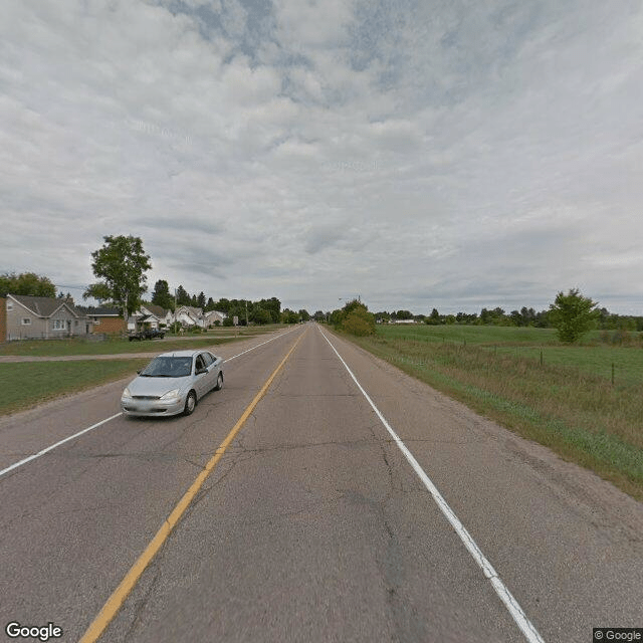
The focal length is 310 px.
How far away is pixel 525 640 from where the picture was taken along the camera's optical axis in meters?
2.28

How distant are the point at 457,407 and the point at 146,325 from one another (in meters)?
82.5

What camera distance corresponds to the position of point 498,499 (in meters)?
4.13

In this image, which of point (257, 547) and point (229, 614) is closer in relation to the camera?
point (229, 614)

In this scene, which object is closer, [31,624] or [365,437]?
[31,624]

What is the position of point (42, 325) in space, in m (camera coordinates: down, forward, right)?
(0.47, 42.12, -37.65)

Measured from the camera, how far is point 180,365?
8969 mm

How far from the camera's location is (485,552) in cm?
317

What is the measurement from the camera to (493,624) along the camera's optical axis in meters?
2.40

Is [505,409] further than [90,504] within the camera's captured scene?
Yes

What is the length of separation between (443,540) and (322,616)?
161 centimetres

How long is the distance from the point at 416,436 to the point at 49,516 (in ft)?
19.6

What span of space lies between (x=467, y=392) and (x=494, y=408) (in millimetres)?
2024

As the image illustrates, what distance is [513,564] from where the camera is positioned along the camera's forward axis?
3.02 m

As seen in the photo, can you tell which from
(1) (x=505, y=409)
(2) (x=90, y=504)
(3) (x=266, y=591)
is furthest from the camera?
(1) (x=505, y=409)

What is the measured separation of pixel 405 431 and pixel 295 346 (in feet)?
74.7

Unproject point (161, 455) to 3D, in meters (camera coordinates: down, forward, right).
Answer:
(2.37, 5.50, -2.83)

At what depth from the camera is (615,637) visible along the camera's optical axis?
2387 mm

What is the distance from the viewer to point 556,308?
154ft

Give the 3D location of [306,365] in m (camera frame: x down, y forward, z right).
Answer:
(2.38, 16.98, -0.79)

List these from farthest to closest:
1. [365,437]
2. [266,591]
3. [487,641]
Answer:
[365,437]
[266,591]
[487,641]

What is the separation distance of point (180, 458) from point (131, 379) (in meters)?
9.37

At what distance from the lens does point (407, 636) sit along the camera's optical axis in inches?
90.9
